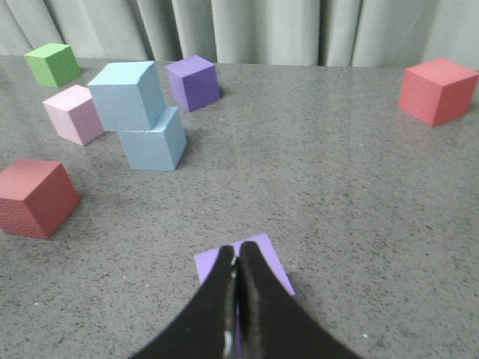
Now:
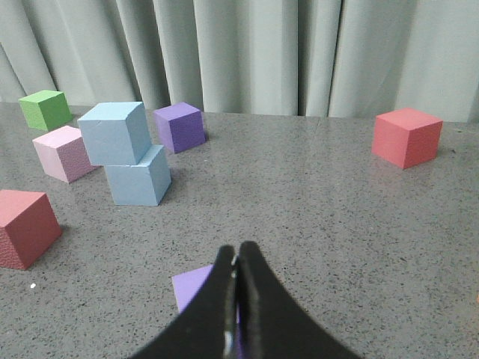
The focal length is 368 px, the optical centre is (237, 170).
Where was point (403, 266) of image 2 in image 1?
[429, 235]
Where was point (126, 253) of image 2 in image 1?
[145, 221]
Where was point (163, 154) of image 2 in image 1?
[178, 117]
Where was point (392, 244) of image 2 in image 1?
[418, 212]
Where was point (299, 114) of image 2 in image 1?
[319, 63]
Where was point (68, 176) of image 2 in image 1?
[82, 138]
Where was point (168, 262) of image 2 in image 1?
[187, 230]
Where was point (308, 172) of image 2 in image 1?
[330, 131]
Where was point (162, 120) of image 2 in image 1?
[175, 76]
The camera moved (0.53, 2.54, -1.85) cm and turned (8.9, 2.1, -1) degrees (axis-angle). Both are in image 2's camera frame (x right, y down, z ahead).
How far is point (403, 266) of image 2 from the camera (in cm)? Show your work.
In image 1: (429, 235)
Lens distortion: small
With the camera's turn undone = (429, 235) rotated by (-8.9, -2.1, 1) degrees = (418, 298)
Parallax in y = 298 - 266 = 32 px
Pixels from centre = 298 - 170 = 128 px
Depth = (focal length · move down - pixels from centre · move ahead) / parallax = (368 · 2.54 - 128 · (-1.85)) / 32 = (934.72 - (-236.8)) / 32 = 1171.52 / 32 = 36.6 cm
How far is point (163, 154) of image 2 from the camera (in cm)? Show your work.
In image 1: (178, 117)
Lens distortion: small
With the camera's turn undone = (178, 117) rotated by (-8.9, -2.1, 1) degrees = (165, 173)
Parallax in y = 173 - 154 = 19 px
Pixels from centre = 173 - 170 = 3 px
Depth = (focal length · move down - pixels from centre · move ahead) / parallax = (368 · 2.54 - 3 · (-1.85)) / 19 = (934.72 - (-5.55)) / 19 = 940.27 / 19 = 49.5 cm
